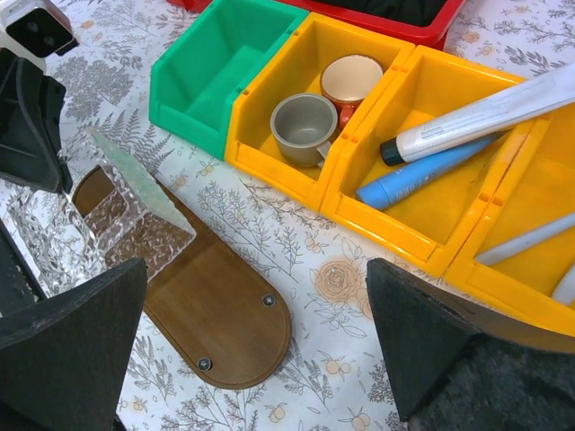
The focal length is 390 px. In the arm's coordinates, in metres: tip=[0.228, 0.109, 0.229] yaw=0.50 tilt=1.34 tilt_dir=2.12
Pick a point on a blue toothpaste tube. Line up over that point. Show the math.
Blue toothpaste tube: at (390, 189)
Spot straight below the gripper: (312, 350)
Error right in the picture ~ 0.084 m
Error up in the picture ~ 0.137 m
Picture right, in the arm's axes = (cos(yaw), sin(yaw)) = (cos(0.50), sin(0.50)) = (0.878, 0.479)
Picture up, in the arm's axes = (-sin(yaw), cos(yaw)) = (-0.479, 0.878)
Move = error right * picture right + error up * picture up = 0.084 * (0.878, 0.479) + 0.137 * (-0.479, 0.878) = (0.008, 0.161) m
Target = tip + move = (0.228, 0.109) + (0.008, 0.161) = (0.236, 0.270) m
Length of the move = sqrt(0.008**2 + 0.161**2) = 0.161 m
Lined up before moving (within 0.02 m)? 0.161 >= 0.02, so no
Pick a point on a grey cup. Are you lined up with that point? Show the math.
Grey cup: at (303, 118)
Spot straight below the gripper: (312, 350)
Error right in the picture ~ 0.008 m, ignoring height (the point only appears left of the landing spot because of the viewpoint)
Error up in the picture ~ 0.226 m
Picture right, in the arm's axes = (cos(yaw), sin(yaw)) = (cos(0.50), sin(0.50)) = (0.878, 0.479)
Picture up, in the arm's axes = (-sin(yaw), cos(yaw)) = (-0.479, 0.878)
Move = error right * picture right + error up * picture up = 0.008 * (0.878, 0.479) + 0.226 * (-0.479, 0.878) = (-0.101, 0.202) m
Target = tip + move = (0.228, 0.109) + (-0.101, 0.202) = (0.127, 0.311) m
Length of the move = sqrt((-0.101)**2 + 0.202**2) = 0.226 m
Lined up (within 0.02 m)? 0.226 >= 0.02, so no
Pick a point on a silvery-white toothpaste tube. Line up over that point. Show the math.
Silvery-white toothpaste tube: at (570, 83)
Spot straight below the gripper: (312, 350)
Error right in the picture ~ 0.213 m
Error up in the picture ~ 0.169 m
Picture right, in the arm's axes = (cos(yaw), sin(yaw)) = (cos(0.50), sin(0.50)) = (0.878, 0.479)
Picture up, in the arm's axes = (-sin(yaw), cos(yaw)) = (-0.479, 0.878)
Move = error right * picture right + error up * picture up = 0.213 * (0.878, 0.479) + 0.169 * (-0.479, 0.878) = (0.106, 0.250) m
Target = tip + move = (0.228, 0.109) + (0.106, 0.250) = (0.334, 0.359) m
Length of the move = sqrt(0.106**2 + 0.250**2) = 0.272 m
Lined up before moving (within 0.02 m)? 0.272 >= 0.02, so no
